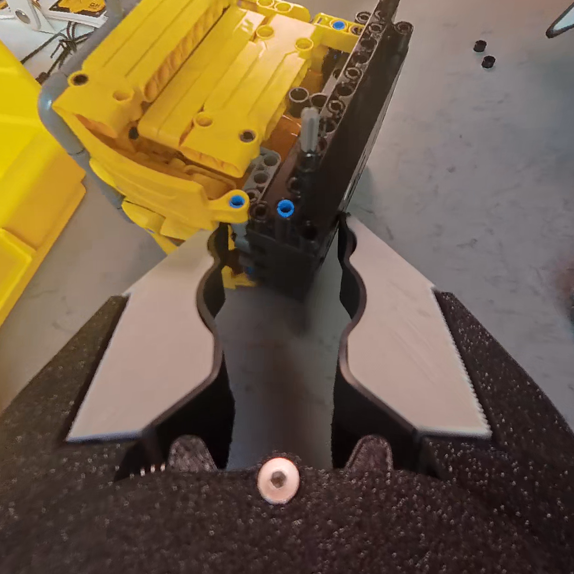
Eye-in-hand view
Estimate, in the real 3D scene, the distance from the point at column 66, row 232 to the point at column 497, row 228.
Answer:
Around 24.0cm
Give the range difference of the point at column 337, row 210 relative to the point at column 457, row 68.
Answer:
Around -10.8cm
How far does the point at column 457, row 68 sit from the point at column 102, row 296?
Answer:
Around 26.2cm
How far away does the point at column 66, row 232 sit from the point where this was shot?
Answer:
Around 20.6cm
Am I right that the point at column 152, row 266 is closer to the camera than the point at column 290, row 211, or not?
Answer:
No
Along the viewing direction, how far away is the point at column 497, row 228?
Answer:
Around 18.2cm
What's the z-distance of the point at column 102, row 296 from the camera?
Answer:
Around 19.0cm
